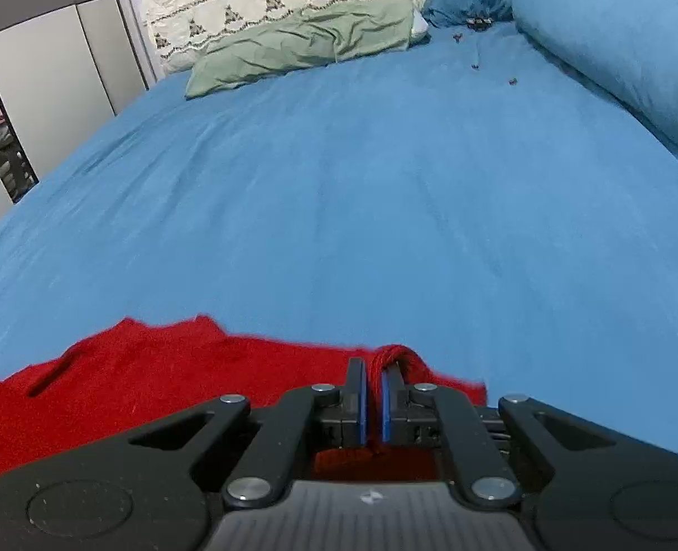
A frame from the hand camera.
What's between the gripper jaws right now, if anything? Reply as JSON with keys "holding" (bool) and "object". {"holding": true, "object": "red fabric"}
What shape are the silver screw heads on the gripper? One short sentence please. The screw heads are round.
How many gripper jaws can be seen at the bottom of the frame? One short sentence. Two gripper jaws are visible.
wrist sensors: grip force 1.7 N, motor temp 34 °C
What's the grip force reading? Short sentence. The grip force reads 1.7 N.
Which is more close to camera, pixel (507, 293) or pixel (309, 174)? pixel (507, 293)
